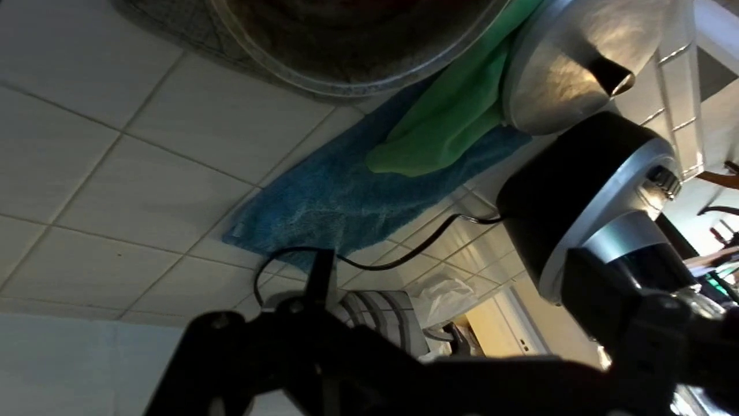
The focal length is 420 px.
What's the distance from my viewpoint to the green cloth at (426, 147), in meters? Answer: It's 0.329 meters away.
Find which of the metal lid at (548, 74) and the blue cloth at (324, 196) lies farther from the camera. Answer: That would be the blue cloth.
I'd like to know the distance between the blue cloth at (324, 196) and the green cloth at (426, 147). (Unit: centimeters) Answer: Looks like 10.7 centimeters.
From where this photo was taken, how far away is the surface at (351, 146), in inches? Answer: 14.3 inches or so.
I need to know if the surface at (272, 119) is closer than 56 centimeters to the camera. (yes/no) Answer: yes
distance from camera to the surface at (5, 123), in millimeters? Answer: About 264 millimeters.
